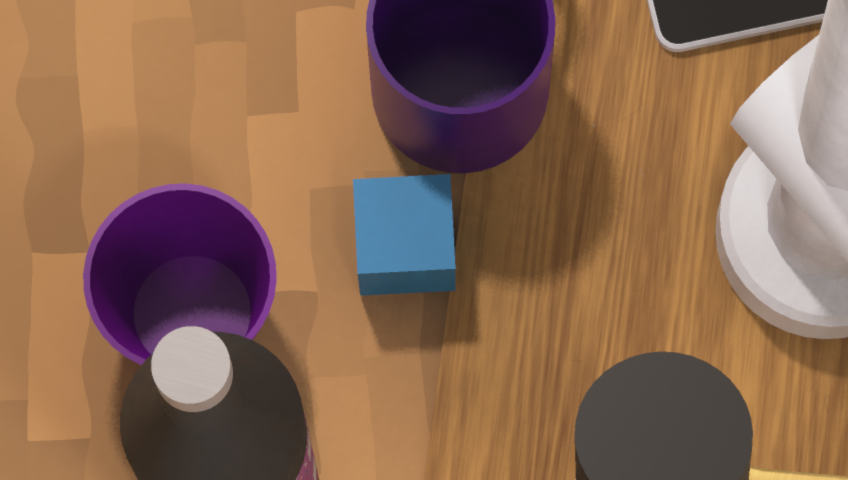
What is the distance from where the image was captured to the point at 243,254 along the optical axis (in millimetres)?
1564

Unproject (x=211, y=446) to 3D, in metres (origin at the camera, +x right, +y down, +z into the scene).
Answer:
(-0.085, 0.082, 1.345)

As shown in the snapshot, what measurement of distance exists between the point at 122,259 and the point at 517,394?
0.20 m

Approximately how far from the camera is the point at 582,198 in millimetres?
1603

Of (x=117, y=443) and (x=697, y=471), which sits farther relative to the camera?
(x=117, y=443)

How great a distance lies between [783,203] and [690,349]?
0.370ft

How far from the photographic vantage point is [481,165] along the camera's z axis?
159.7 cm

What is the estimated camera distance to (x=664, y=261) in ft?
5.24

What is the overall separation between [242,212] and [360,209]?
61mm

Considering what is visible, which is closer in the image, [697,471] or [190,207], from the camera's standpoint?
[697,471]

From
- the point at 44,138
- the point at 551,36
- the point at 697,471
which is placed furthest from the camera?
the point at 44,138

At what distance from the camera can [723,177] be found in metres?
1.60

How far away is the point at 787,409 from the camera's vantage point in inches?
62.13

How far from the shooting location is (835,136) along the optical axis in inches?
52.66

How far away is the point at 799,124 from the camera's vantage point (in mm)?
1401

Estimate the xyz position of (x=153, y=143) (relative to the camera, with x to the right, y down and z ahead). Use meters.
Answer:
(-0.129, -0.046, 1.614)

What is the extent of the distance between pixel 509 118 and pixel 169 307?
18.9 centimetres
